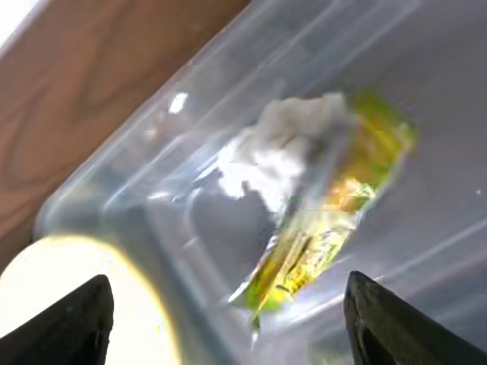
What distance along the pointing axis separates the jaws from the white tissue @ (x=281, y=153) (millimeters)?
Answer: 90 millimetres
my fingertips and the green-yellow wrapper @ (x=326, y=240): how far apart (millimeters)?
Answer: 97 millimetres
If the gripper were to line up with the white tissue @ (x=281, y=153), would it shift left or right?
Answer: right
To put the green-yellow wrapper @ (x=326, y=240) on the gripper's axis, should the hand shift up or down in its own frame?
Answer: down
